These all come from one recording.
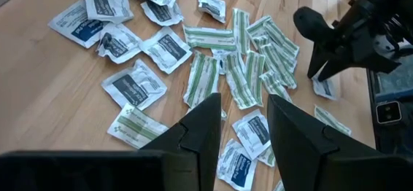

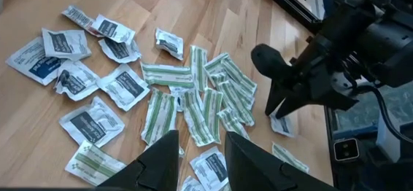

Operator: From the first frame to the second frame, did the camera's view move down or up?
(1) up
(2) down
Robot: 1
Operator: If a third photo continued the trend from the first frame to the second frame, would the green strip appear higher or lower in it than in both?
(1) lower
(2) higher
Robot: 1
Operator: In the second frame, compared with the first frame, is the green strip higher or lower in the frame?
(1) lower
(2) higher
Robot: 1
